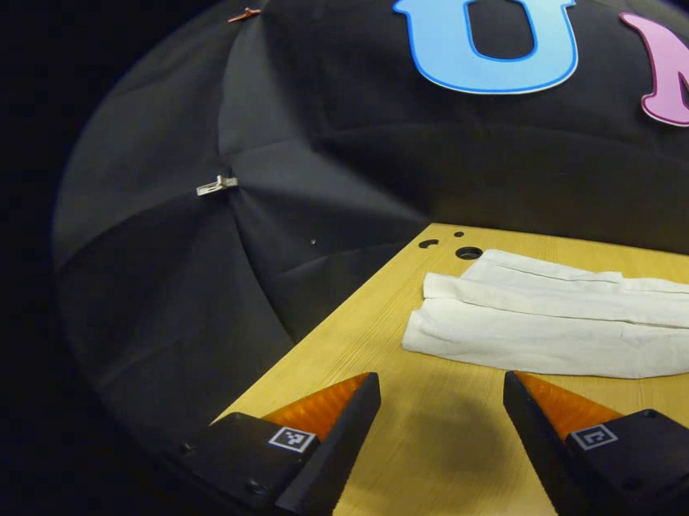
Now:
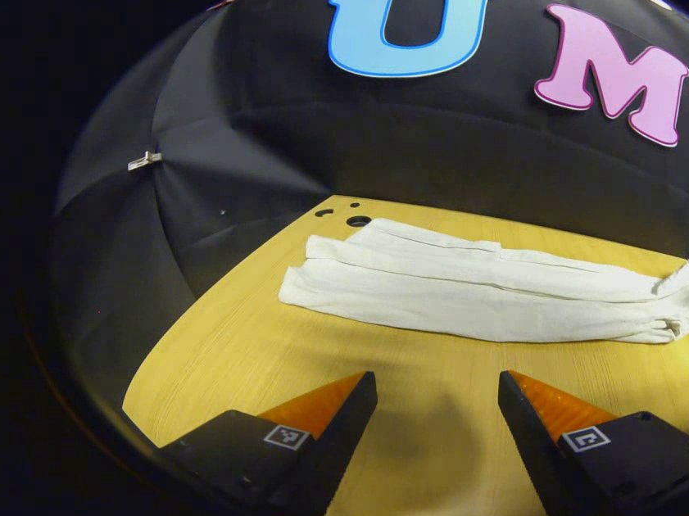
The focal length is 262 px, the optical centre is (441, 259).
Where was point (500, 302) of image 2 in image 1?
[636, 337]
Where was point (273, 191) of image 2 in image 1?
[367, 219]
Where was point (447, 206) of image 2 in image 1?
[558, 233]
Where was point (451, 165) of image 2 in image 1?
[562, 188]
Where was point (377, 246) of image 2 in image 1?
[497, 282]
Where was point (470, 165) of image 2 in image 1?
[582, 188]
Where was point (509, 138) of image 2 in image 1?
[619, 156]
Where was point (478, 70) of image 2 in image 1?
[578, 85]
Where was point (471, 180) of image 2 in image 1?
[583, 204]
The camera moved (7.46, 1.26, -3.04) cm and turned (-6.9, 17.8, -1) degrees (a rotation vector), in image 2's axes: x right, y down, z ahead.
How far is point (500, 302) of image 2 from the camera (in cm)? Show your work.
Match in image 1: (636, 337)
Lens distortion: too large to triangulate
Estimated depth ≈ 36.9 cm
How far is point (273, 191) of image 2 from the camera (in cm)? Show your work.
Match in image 1: (367, 219)
Lens distortion: too large to triangulate
Estimated depth ≈ 58.8 cm
